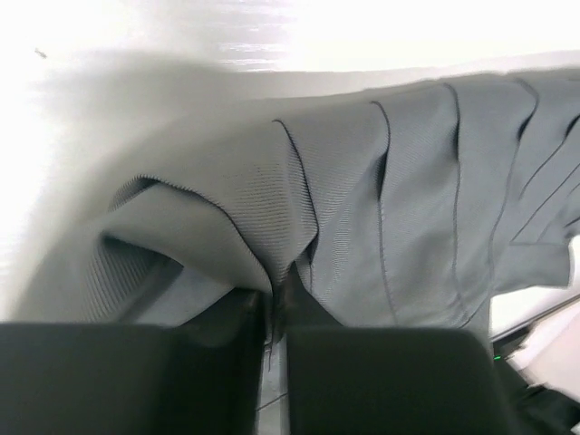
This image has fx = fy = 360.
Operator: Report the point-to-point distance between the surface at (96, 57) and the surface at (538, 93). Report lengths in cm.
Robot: About 22.8 centimeters.
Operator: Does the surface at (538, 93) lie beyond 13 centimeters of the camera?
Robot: yep
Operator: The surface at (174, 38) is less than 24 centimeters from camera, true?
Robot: yep
